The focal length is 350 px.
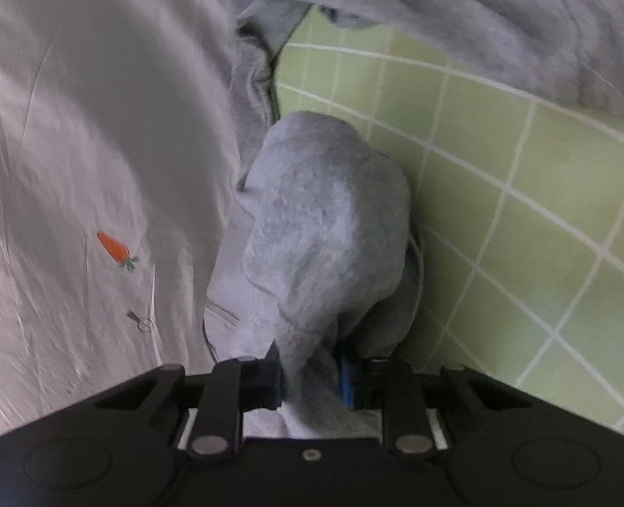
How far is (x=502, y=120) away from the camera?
11.8 centimetres

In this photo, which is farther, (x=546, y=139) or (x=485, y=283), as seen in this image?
(x=485, y=283)

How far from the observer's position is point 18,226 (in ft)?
0.961

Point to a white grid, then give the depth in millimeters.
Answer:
(542,224), 111 millimeters

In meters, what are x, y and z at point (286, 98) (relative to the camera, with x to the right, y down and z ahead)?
(-0.022, -0.137, 0.290)

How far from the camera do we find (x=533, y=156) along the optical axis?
4.27 inches

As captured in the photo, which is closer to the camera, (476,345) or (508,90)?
(508,90)

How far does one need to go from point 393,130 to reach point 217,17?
258mm

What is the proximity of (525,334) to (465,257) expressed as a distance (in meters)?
0.045

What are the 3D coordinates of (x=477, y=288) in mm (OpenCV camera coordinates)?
(75, 16, 147)

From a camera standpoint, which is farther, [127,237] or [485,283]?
[127,237]

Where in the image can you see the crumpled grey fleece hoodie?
(326,224)

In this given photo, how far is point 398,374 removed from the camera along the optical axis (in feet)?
0.288

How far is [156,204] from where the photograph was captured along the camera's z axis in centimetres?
38.0

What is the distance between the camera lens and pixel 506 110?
11.5cm

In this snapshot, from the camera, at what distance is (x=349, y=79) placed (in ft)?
0.675

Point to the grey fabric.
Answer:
(542, 27)

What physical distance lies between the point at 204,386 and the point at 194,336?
17.90 inches

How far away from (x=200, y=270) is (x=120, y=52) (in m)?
0.293

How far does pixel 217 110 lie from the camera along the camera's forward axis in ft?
1.177
